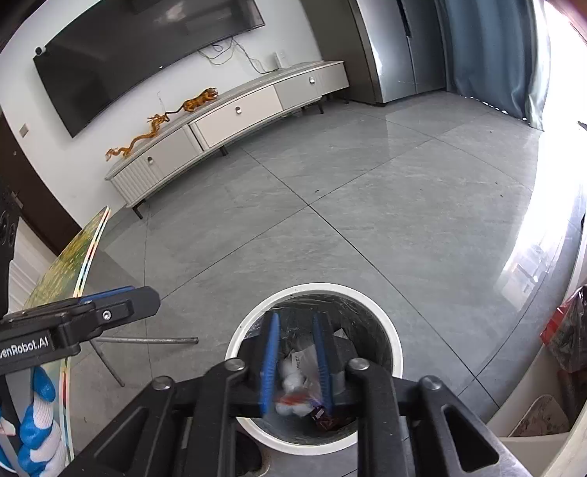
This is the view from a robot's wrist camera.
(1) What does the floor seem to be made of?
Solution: It seems to be made of glossy grey tiles.
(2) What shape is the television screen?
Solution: Flat rectangle
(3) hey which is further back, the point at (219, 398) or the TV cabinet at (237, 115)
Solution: The TV cabinet at (237, 115).
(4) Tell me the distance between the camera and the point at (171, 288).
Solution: Approximately 85.9 centimeters.
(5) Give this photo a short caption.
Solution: Gripper above an open bin in a living room
